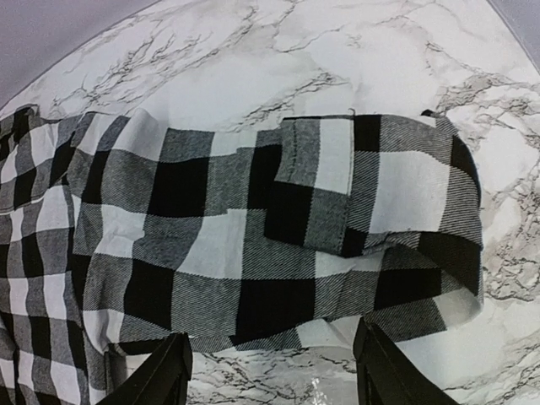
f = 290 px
**Question:** Looking down the gripper's axis, how far ahead of the tips is the cloth at (248, 240)? Measure in inches. Number only.
**Answer:** 2.8

**Question:** How far must the arm move sideways so the gripper is aligned with the cloth at (248, 240)? Measure in inches. Number only. Use signs: + is left.
**Answer:** +0.3

